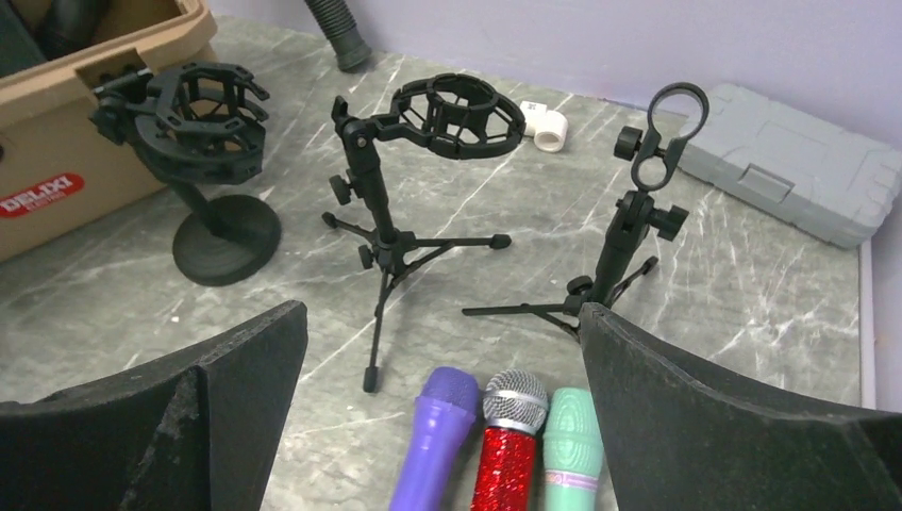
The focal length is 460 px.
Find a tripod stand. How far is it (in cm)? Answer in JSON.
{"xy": [198, 148], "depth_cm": 33.0}
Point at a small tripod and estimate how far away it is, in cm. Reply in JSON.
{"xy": [637, 217], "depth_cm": 25.1}
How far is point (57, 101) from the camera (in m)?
0.383
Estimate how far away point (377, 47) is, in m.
0.664
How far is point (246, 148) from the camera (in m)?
0.343
